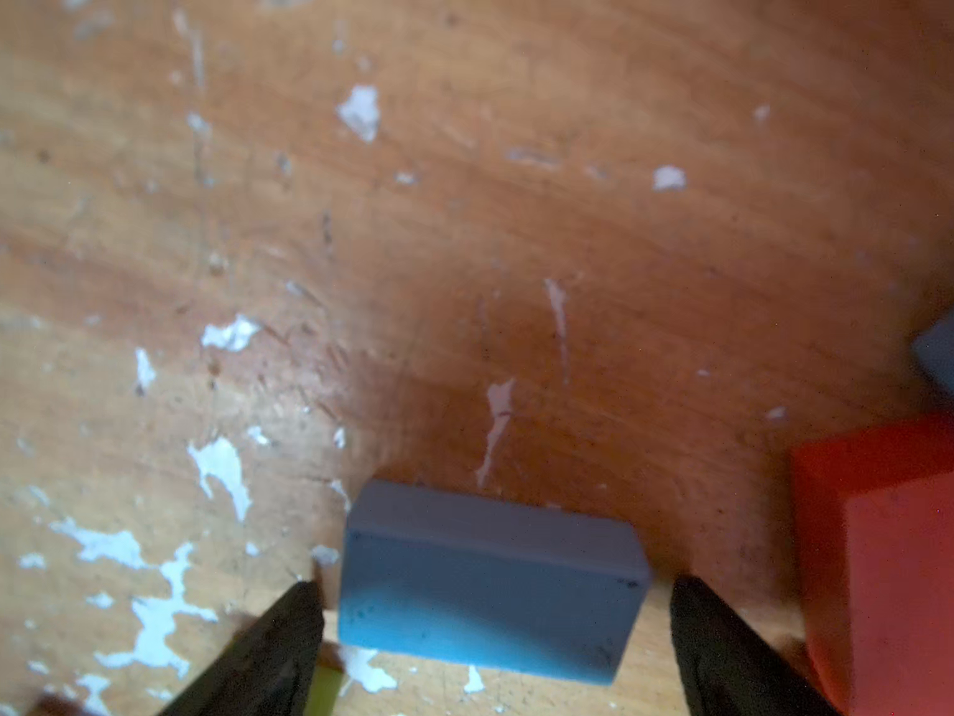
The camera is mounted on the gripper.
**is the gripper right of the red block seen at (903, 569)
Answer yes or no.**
no

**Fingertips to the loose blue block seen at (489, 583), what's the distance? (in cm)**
2.0 centimetres

